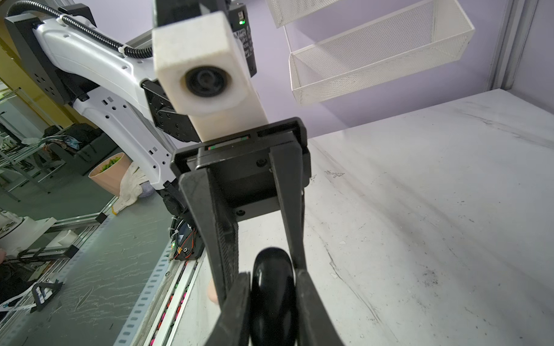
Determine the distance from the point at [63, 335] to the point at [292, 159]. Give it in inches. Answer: Straight line: 24.8 in.
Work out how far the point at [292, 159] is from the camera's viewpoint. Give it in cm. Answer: I'd estimate 12.8 cm.
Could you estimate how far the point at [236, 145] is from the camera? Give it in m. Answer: 0.140 m.
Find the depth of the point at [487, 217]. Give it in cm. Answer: 31.6 cm.
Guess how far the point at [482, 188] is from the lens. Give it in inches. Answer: Approximately 13.7 in.
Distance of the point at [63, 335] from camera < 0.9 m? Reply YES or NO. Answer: YES
